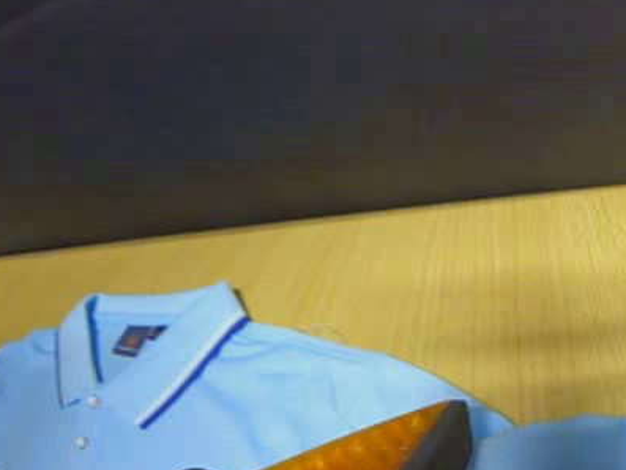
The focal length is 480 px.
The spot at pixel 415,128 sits 28.8cm from the camera.
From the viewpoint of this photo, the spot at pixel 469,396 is 16.8cm away.
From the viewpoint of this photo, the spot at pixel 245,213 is 39.8cm away.
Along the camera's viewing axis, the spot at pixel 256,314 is 28.5cm out.
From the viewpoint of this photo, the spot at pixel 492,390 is 16.9cm away.
